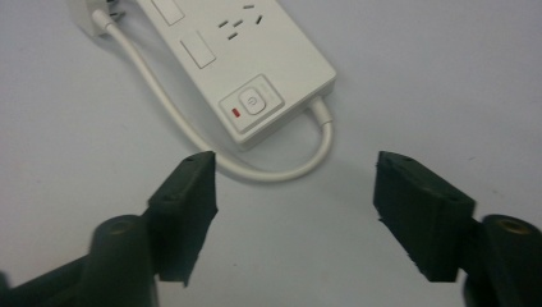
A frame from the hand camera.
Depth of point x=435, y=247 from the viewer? About 0.070 metres.
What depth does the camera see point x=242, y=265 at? About 0.192 metres.
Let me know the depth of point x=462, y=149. About 0.200 metres.
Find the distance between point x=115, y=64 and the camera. About 0.233 metres.
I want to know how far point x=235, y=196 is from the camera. About 0.202 metres.
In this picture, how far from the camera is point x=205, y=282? About 0.191 metres.
